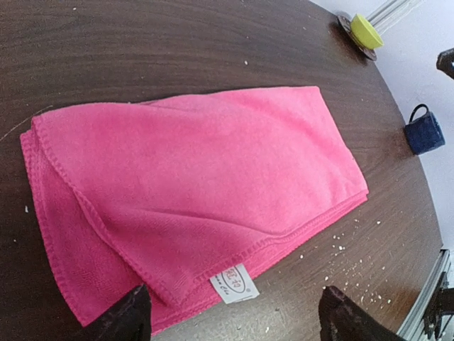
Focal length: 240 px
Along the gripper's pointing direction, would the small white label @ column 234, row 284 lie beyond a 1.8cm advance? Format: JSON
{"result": true}
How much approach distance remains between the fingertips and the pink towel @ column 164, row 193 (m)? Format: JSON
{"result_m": 0.066}
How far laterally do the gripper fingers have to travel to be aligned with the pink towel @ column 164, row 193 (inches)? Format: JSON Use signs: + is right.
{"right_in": -1.8}
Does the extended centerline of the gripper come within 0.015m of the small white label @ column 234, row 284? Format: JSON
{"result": false}
